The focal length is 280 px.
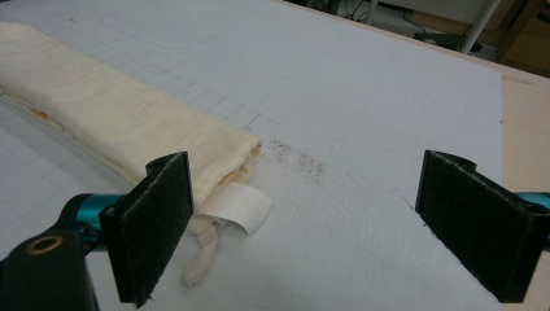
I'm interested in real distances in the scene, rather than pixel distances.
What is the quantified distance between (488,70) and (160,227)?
0.426 m

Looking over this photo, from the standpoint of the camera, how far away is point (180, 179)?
95mm

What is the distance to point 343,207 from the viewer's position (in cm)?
18.9

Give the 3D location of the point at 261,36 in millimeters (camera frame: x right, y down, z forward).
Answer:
(-16, -152, 358)

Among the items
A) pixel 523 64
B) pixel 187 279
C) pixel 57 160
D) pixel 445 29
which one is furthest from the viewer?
pixel 445 29

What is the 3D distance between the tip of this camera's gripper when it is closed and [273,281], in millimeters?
72

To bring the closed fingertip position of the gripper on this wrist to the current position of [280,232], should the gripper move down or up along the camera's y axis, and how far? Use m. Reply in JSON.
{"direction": "down", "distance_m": 0.039}

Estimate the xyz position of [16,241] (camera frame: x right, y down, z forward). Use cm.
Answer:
(-14.2, 4.7, 15.4)

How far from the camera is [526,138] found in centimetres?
25.8

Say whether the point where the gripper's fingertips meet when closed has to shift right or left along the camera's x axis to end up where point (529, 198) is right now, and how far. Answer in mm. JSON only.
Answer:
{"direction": "right", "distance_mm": 56}

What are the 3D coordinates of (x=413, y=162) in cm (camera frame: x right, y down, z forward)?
(11.1, 0.5, 22.5)

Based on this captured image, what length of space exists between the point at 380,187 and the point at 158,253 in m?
0.168

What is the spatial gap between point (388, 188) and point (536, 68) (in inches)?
89.06

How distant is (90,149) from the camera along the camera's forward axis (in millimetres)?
199

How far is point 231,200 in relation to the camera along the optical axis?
6.87 inches

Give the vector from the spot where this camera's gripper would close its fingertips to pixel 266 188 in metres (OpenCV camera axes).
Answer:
(-0.014, 0.014, 0.083)

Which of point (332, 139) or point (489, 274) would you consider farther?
point (332, 139)

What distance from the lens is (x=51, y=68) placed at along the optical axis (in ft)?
0.787

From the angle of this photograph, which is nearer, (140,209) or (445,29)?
(140,209)

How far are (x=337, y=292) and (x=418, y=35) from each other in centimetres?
232.4

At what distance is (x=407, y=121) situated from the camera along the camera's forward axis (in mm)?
263

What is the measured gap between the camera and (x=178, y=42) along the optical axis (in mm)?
330

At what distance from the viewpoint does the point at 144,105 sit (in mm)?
218

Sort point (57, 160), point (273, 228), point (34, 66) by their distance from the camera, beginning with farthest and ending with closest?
point (34, 66) → point (57, 160) → point (273, 228)

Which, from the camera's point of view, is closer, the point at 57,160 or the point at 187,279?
the point at 187,279

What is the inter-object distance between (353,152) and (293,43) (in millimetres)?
192

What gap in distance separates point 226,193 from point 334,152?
96 mm
